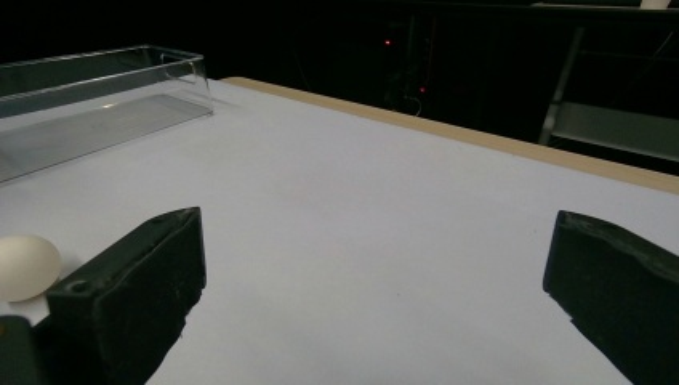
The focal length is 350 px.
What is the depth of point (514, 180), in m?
0.33
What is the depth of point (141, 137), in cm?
42.4
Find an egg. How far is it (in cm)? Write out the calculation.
Pixel: (26, 267)
Endpoints: (31, 235), (31, 297)
Size in the image = 297 - 235 = 62 px
True size ≈ 3.7 cm
Distance from the camera = focal length × true size / size in the image = 350 × 3.7 / 62 = 20.9 cm
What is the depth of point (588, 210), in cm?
28.4
